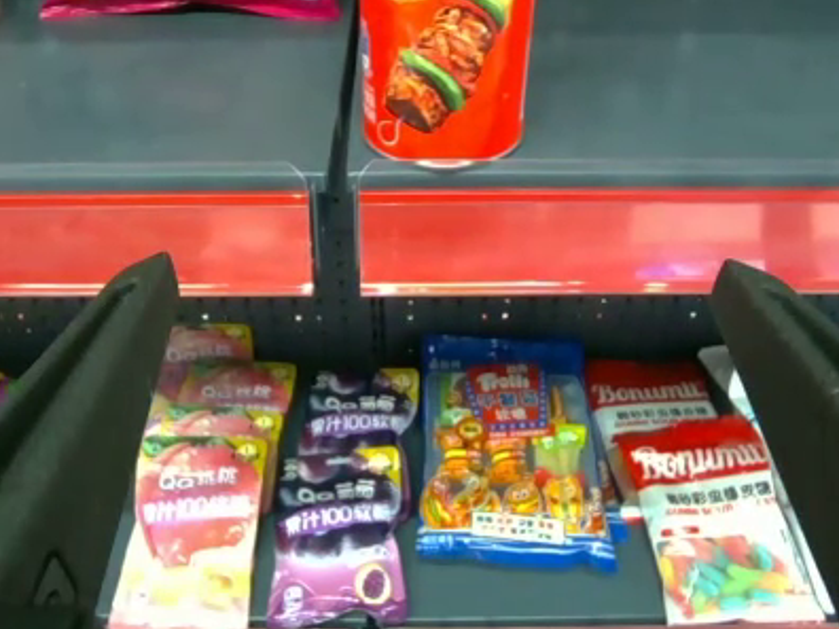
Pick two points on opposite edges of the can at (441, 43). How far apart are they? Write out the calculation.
Physical size ≈ 6.0 cm
Edges: (361, 43), (528, 43)
Size in pixels = 528 - 361 = 167 px
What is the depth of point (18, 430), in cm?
8.6
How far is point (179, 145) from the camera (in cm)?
27.6
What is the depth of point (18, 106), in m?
0.31
